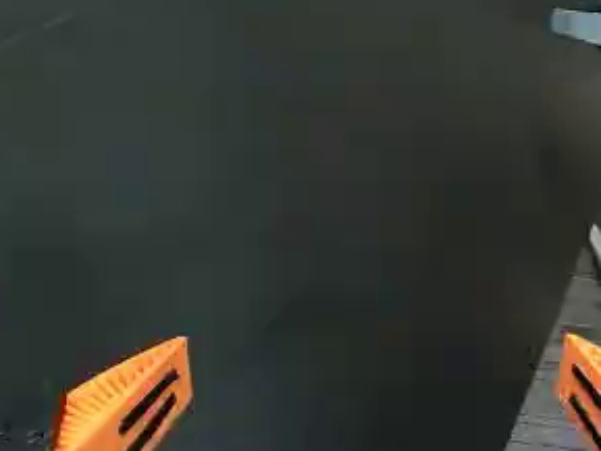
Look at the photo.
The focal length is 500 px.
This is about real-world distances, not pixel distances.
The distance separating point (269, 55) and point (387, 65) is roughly 0.09 metres.
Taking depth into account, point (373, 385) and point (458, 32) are 0.39 metres apart.
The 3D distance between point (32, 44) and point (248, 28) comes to 0.11 metres.
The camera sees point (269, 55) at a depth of 0.32 metres.
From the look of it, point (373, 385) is 0.56 metres from the camera.
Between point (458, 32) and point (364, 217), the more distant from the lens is point (364, 217).
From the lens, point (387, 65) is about 0.36 metres away.
